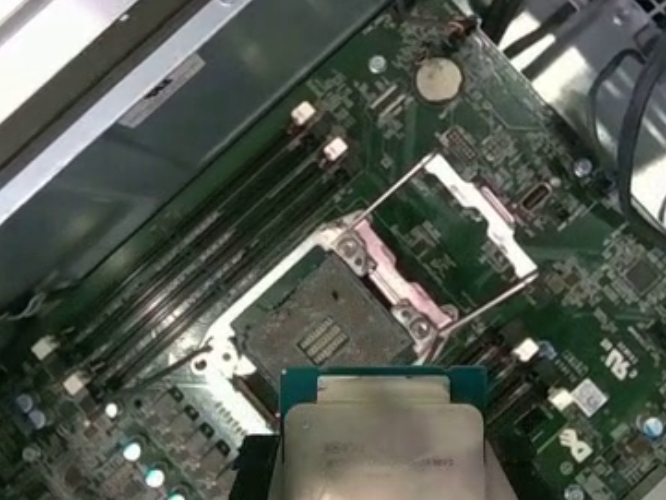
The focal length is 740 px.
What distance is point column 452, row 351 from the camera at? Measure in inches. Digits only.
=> 12.6
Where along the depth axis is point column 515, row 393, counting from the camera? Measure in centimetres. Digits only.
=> 31.7
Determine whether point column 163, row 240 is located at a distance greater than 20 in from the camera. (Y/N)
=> N.
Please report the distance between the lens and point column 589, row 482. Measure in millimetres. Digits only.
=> 321
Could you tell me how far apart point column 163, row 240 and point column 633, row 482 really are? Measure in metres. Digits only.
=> 0.227
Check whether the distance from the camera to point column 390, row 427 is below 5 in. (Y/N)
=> N.
